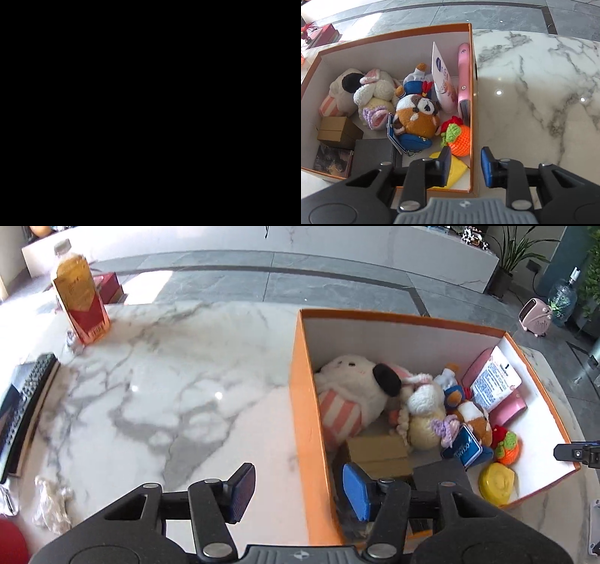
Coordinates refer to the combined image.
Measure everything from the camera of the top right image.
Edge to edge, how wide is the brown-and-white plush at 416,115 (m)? 0.058 m.
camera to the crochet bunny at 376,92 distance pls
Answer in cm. 24.6 cm.
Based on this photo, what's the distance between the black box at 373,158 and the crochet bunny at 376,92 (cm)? 9.2 cm.
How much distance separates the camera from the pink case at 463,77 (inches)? 8.9 in.
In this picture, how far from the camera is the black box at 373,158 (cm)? 22.9 cm.
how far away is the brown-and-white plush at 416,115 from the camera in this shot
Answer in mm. 226 mm.
